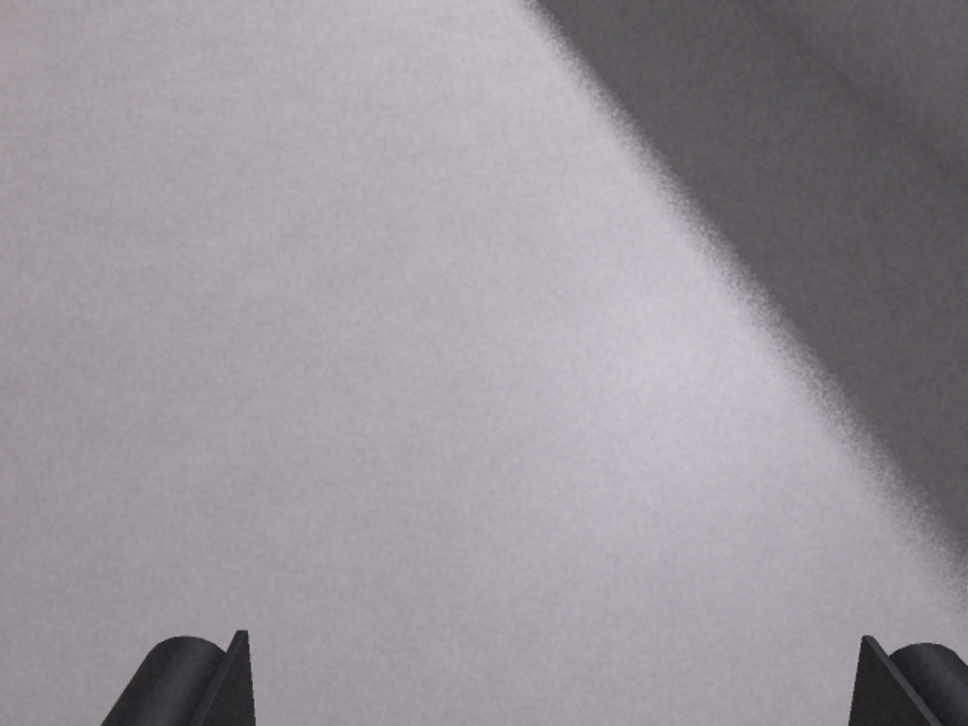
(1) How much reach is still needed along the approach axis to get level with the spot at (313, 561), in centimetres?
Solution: 30.7 centimetres
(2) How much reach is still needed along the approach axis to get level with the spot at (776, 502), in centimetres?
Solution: 34.2 centimetres
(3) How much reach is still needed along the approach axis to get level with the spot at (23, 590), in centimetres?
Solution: 29.2 centimetres
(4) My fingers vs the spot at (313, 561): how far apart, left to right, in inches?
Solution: left by 4.3 inches
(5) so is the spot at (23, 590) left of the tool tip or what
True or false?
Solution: true
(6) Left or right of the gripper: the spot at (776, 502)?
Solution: right
